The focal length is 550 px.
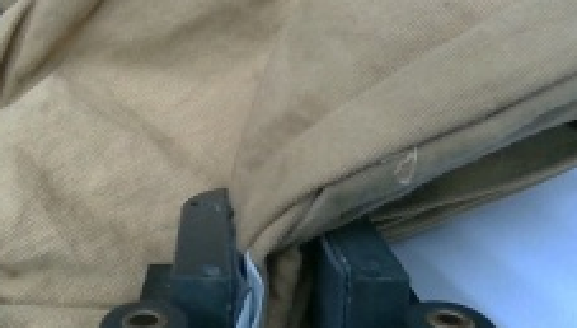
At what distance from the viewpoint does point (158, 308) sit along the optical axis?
6.8 centimetres

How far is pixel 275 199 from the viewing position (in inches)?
3.34

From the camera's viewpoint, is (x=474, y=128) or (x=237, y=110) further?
(x=237, y=110)

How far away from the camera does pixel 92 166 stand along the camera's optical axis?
0.12m

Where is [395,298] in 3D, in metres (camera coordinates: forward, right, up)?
(0.072, 0.013, -0.017)

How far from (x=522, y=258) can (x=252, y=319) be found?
0.07 meters

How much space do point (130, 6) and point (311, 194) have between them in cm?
7.7

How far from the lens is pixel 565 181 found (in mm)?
128

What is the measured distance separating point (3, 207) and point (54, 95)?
30mm

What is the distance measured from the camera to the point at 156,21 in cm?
12.9

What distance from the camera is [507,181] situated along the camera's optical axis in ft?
0.32

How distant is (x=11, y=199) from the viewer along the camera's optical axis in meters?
0.11

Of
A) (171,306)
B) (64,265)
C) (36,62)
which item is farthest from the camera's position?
(36,62)

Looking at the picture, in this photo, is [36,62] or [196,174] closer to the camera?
[196,174]

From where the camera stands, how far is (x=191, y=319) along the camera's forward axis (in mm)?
71

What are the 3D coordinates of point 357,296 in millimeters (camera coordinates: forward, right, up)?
(72, 9, -17)

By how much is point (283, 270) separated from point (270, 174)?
0.02 metres

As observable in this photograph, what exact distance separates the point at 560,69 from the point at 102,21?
0.332 ft

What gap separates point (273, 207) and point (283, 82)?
0.083ft

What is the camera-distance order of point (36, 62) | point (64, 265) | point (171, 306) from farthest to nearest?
point (36, 62) → point (64, 265) → point (171, 306)

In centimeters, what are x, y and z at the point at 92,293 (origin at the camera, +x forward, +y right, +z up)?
(10.8, -4.0, -2.6)

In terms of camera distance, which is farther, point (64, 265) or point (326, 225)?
point (64, 265)

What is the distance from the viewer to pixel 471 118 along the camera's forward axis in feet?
0.24
